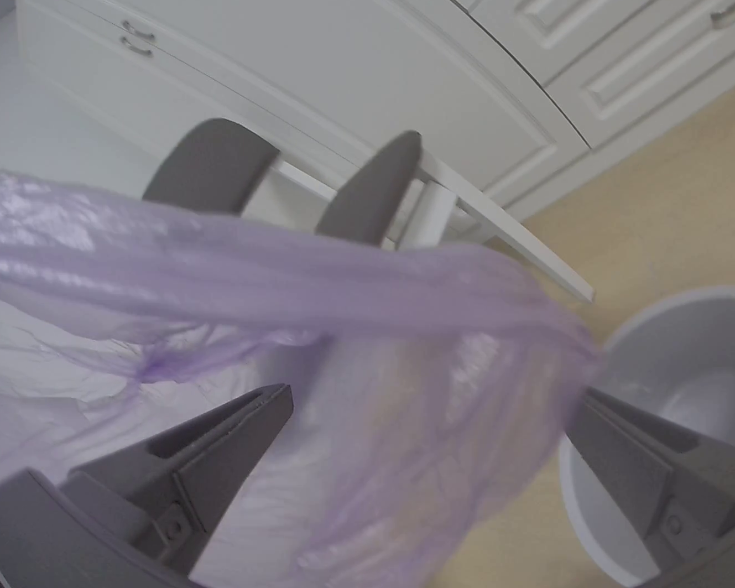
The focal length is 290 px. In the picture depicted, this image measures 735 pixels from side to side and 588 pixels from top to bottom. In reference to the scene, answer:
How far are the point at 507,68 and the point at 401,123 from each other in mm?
230

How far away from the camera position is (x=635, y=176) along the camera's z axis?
0.387 m

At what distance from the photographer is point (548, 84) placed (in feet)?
1.137

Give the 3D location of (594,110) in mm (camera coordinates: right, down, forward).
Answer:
(412, -327, 354)

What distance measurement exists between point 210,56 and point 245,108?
141mm

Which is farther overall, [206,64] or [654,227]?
[206,64]

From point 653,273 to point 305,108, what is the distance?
732 millimetres

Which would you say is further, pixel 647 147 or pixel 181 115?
pixel 181 115

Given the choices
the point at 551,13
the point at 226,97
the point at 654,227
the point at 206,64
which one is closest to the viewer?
the point at 551,13

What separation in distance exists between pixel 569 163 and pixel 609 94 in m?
0.176

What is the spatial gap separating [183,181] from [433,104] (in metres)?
0.525

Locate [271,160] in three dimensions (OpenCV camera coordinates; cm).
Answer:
(-21.3, -27.5, 56.4)

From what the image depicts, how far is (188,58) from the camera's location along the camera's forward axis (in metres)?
0.452

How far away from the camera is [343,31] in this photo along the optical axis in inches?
14.40

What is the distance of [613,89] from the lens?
305 mm

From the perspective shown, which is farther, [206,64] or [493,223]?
[206,64]

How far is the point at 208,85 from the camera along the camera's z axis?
50.9 centimetres

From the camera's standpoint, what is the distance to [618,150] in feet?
1.325

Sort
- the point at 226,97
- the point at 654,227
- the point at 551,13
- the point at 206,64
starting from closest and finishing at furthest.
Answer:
1. the point at 551,13
2. the point at 654,227
3. the point at 206,64
4. the point at 226,97

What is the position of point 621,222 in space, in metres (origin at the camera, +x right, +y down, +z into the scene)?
(0.481, -0.122, 0.404)

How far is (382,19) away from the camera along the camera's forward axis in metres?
0.334

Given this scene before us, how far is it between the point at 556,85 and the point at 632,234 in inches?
12.13

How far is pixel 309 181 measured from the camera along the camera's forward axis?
60.0 centimetres
